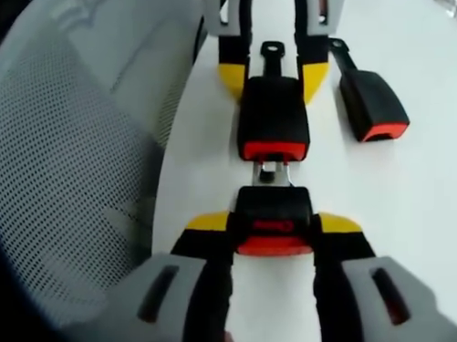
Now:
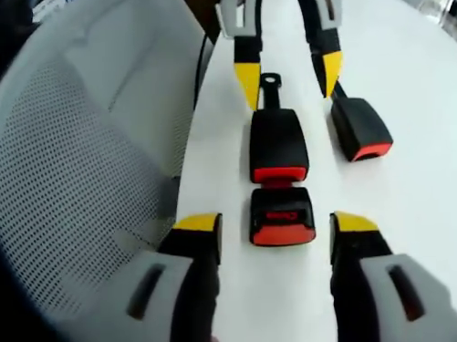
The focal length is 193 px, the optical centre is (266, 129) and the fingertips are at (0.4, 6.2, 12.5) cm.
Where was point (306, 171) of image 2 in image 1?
[305, 149]
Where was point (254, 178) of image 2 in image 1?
[245, 154]
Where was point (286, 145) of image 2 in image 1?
[285, 119]
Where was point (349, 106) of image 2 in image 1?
[360, 79]
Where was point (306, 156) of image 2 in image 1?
[307, 133]
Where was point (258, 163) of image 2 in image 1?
[251, 136]
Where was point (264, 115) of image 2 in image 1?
[261, 84]
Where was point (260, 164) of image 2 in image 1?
[253, 137]
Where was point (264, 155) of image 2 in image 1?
[258, 127]
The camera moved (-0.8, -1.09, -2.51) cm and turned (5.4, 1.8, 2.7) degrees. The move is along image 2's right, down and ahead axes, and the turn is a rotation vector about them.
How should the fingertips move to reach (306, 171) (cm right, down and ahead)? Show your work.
In image 1: (305, 149)
Lens distortion: small
Without the rotation = (305, 149) rotated by (-5.4, -1.8, -2.7) degrees = (301, 166)
Disparity in x = 301 − 306 = -5 px, too small to triangulate
Estimated depth ≈ 15.3 cm
Right of the camera = (x − centre x) × depth ÷ focal length = (306 − 266) × 15.3 ÷ 193 = 3.2 cm
Down from the camera = (y − centre y) × depth ÷ focal length = (171 − 129) × 15.3 ÷ 193 = 3.3 cm
Offset = (right, down, depth) − fingertips = (3.2, 3.3, 15.3) − (0.4, 6.2, 12.5) = (2.8, -2.9, 2.8) cm
Between the fingers? no
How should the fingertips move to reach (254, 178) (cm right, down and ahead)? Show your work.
In image 1: (245, 154)
Lens distortion: small
Without the rotation = (245, 154) rotated by (-5.4, -1.8, -2.7) degrees = (240, 174)
Disparity in x = 240 − 254 = -14 px
Pixels from centre = 240 − 266 = -26 px
Depth = (focal length × move right − pixels from centre × move ahead) ÷ disparity = (193 × (-0.8) − (-26) × (-2.51)) ÷ (-14) = (-154.4 − 65.26) ÷ (-14) = -219.66 ÷ (-14) = 15.7 cm
Right of the camera ≈ -0.9 cm
Down from the camera ≈ 4.1 cm
Offset = (right, down, depth) − fingertips = (-0.9, 4.1, 15.7) − (0.4, 6.2, 12.5) = (-1.3, -2.1, 3.2) cm
Between the fingers? no
